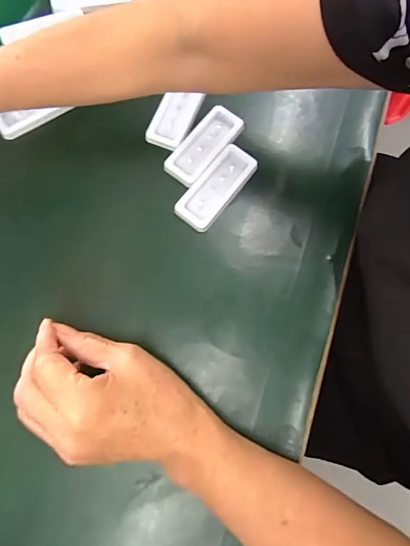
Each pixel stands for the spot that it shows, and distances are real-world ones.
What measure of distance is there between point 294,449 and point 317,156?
261mm

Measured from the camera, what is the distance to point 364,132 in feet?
1.235

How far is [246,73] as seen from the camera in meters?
0.262

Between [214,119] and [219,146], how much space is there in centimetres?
3.0

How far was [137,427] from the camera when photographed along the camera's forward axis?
27.9 centimetres

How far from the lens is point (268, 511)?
0.967 ft

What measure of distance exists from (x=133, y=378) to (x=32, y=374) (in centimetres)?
6.5

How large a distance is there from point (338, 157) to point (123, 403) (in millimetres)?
295

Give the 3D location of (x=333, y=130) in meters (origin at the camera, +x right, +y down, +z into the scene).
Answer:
(0.132, -0.152, 0.383)

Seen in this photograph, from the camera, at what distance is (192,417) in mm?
299

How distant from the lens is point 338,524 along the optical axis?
0.993 feet

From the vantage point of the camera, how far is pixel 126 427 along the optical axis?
0.901 feet

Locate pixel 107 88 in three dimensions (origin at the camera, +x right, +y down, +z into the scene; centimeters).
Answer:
(-7.7, -14.9, 29.3)

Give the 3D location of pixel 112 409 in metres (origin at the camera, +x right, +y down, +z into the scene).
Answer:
(-0.056, 0.076, 0.272)

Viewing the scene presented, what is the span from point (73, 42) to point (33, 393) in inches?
9.36

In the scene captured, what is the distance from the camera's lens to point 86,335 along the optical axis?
31.0 centimetres

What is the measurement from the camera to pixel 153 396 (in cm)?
28.4
